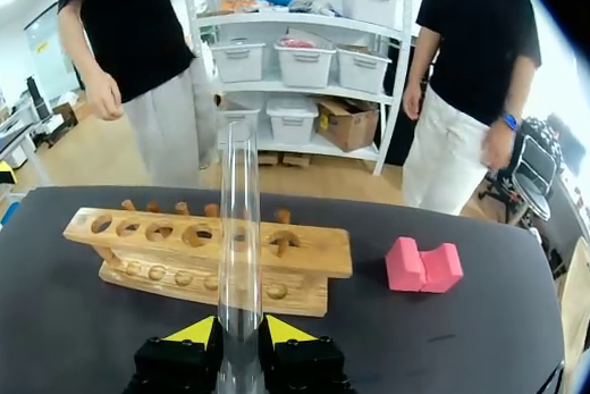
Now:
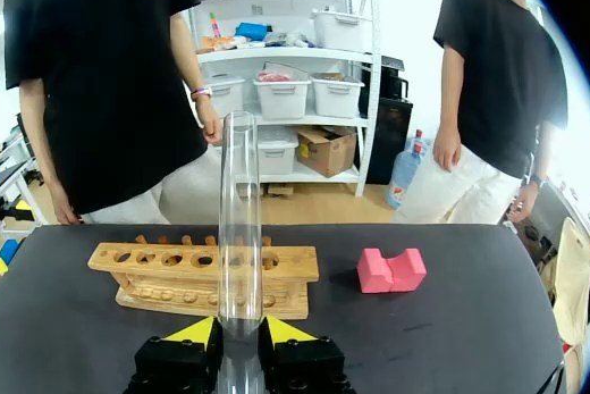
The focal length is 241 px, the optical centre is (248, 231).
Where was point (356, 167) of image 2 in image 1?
[376, 145]
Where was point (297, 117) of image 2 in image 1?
[319, 86]
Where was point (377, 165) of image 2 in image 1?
[397, 145]
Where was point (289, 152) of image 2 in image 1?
[308, 122]
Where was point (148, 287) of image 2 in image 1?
[135, 262]
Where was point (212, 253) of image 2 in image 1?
[212, 228]
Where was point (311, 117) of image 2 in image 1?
[333, 88]
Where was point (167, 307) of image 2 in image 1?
[157, 288]
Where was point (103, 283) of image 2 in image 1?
[87, 256]
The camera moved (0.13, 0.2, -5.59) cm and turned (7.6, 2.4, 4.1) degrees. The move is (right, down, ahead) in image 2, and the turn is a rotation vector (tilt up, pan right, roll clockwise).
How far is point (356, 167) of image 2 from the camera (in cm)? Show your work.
In image 1: (376, 145)
Lens distortion: too large to triangulate
Estimated depth ≈ 163.1 cm
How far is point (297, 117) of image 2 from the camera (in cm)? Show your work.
In image 1: (319, 86)
Lens distortion: too large to triangulate
Estimated depth ≈ 124.2 cm
